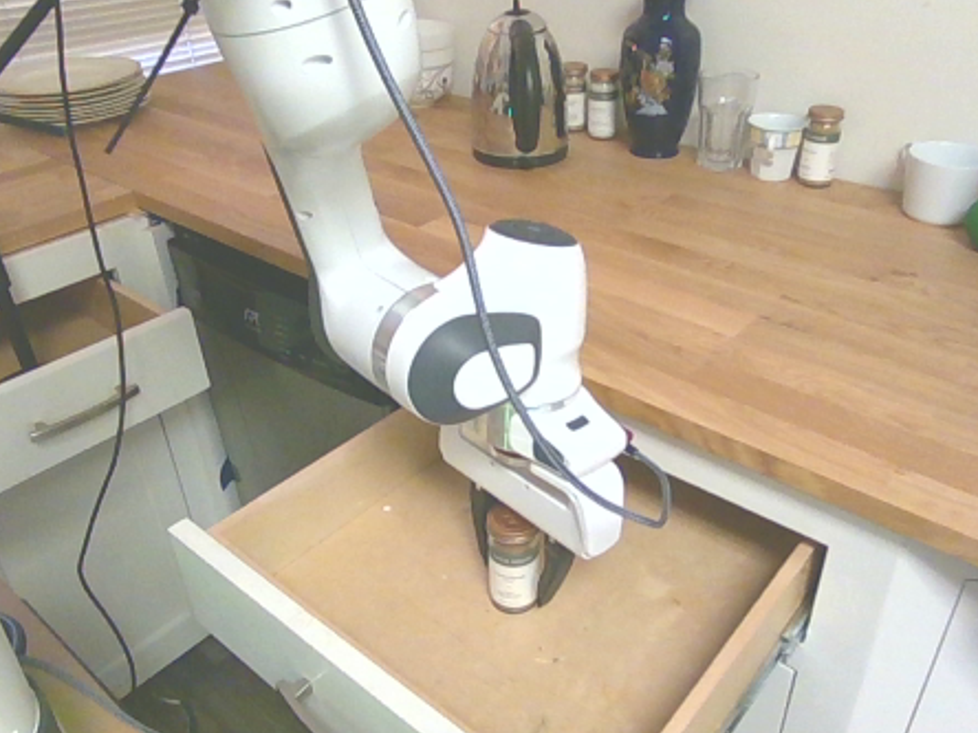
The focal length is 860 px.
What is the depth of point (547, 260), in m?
0.62
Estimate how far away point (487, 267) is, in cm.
61.0
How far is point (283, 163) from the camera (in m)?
0.54
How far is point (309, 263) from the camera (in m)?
0.63
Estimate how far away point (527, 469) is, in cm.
72.0
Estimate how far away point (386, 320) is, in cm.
60.4
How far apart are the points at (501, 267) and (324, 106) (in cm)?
19.4
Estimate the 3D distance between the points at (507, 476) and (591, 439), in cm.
10.6
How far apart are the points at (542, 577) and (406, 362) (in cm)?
27.7
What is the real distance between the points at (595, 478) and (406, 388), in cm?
17.4
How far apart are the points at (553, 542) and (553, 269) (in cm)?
24.6
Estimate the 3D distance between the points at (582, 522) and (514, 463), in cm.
8.6
